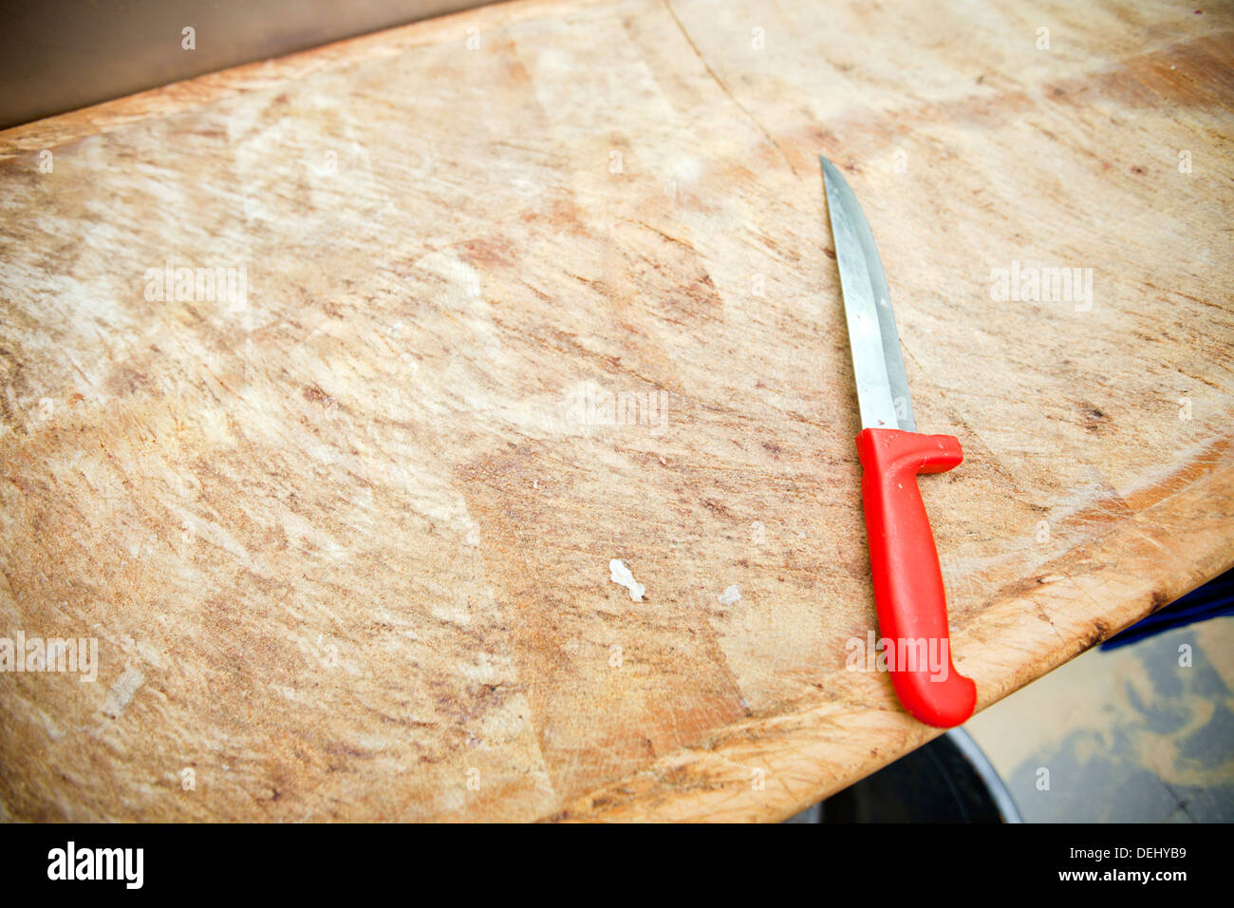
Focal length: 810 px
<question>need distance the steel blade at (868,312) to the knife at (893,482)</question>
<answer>roughly 0.098 m</answer>
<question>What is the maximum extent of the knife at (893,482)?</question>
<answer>About 0.256 m, I think.</answer>
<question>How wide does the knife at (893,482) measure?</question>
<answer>Just about 0.046 m.</answer>
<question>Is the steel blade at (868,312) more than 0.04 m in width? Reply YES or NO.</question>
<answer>NO</answer>
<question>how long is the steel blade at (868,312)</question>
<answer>0.140 m.</answer>
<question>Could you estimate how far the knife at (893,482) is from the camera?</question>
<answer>The knife at (893,482) sits about 0.359 m away.</answer>
